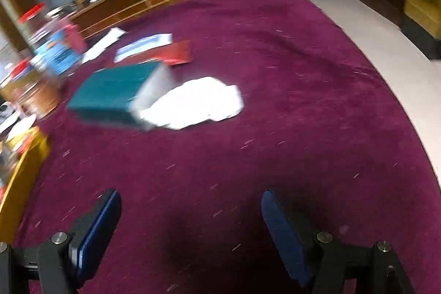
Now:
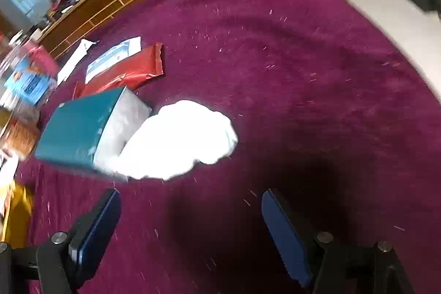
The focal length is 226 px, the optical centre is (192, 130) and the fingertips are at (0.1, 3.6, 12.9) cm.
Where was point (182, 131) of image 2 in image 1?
[202, 94]
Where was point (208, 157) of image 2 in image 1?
[217, 116]
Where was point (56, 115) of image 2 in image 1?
[94, 76]
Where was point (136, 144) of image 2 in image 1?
[163, 102]
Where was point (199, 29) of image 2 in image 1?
[221, 35]
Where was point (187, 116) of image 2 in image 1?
[207, 86]
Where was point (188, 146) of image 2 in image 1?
[205, 104]
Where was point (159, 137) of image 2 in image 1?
[184, 97]
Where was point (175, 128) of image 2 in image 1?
[197, 92]
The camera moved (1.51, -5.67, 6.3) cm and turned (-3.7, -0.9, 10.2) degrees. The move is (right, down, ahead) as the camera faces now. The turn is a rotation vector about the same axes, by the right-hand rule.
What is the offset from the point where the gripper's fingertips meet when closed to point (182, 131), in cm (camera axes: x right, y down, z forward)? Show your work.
Match in image 1: (202, 94)
Lens distortion: small
Corrected for the turn = (202, 94) rotated by (3.7, 0.9, -10.2) degrees = (198, 77)
Shift in y = 77 - 131 = -54 px
Pixels from centre = 77 - 130 = -53 px
Depth = (focal length × move down - pixels from centre × move ahead) / shift = (226 × (-5.67) - (-53) × 6.3) / (-54) = (-1281.42 - (-333.9)) / (-54) = -947.52 / (-54) = 17.5 cm
Right of the camera = (x - centre x) × depth / focal length = (182 - 192) × 17.5 / 226 = -0.8 cm
Down from the camera = (y - centre y) × depth / focal length = (131 - 130) × 17.5 / 226 = 0.1 cm
Offset = (right, down, depth) - fingertips = (-0.8, 0.1, 17.5) - (0.1, 3.6, 12.9) = (-0.9, -3.5, 4.6) cm
Between the fingers? no
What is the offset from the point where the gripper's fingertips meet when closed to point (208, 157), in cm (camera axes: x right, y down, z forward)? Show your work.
Match in image 1: (217, 116)
Lens distortion: small
Corrected for the turn = (217, 116) rotated by (3.7, 0.9, -10.2) degrees = (217, 97)
Shift in y = 97 - 157 = -60 px
Pixels from centre = 97 - 130 = -33 px
Depth = (focal length × move down - pixels from centre × move ahead) / shift = (226 × (-5.67) - (-33) × 6.3) / (-60) = (-1281.42 - (-207.9)) / (-60) = -1073.52 / (-60) = 17.9 cm
Right of the camera = (x - centre x) × depth / focal length = (208 - 192) × 17.9 / 226 = 1.3 cm
Down from the camera = (y - centre y) × depth / focal length = (157 - 130) × 17.9 / 226 = 2.1 cm
Offset = (right, down, depth) - fingertips = (1.3, 2.1, 17.9) - (0.1, 3.6, 12.9) = (1.2, -1.5, 5.0) cm
Between the fingers? no
